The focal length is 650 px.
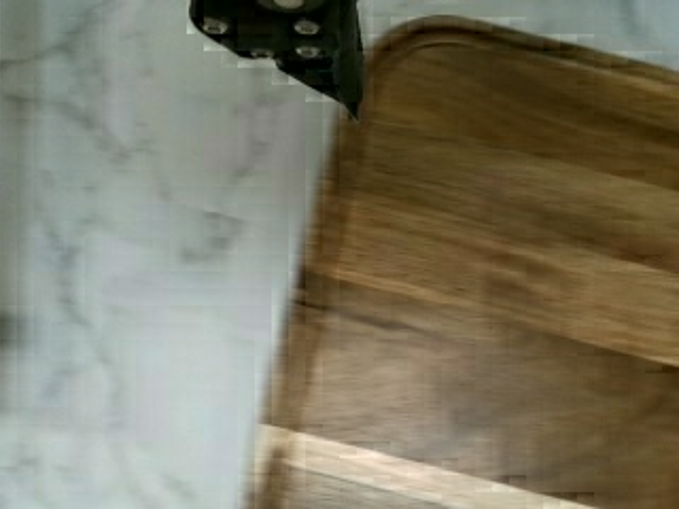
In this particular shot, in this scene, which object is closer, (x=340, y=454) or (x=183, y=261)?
(x=340, y=454)

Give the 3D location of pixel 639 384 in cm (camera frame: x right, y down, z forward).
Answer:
(14.2, 6.2, 30.2)

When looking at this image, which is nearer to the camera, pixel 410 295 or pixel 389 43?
pixel 410 295

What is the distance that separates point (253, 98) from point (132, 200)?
7.9 centimetres

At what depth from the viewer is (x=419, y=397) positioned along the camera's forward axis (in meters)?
0.301

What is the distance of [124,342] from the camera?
0.321 meters

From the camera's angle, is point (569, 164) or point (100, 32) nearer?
point (569, 164)

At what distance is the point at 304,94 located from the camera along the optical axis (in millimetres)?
342

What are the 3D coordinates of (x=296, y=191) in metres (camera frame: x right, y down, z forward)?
(-0.022, -0.032, 0.333)

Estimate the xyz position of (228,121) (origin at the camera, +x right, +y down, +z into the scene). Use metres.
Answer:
(-0.057, -0.068, 0.340)

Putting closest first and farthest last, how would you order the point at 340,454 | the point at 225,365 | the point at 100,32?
the point at 340,454
the point at 225,365
the point at 100,32

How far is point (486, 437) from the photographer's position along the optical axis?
29.8 centimetres

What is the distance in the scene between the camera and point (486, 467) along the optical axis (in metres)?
0.296

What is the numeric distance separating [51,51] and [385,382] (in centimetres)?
23.8

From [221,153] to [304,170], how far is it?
4.3 centimetres

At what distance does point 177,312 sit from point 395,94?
152 millimetres

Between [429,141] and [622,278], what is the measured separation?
117 mm

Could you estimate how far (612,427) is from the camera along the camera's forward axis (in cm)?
29.9

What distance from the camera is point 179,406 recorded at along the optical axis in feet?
1.033

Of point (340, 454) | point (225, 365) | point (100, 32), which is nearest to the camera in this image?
point (340, 454)

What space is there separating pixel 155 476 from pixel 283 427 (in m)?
0.064

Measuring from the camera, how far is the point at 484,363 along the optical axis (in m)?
0.304

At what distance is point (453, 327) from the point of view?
30.7 cm
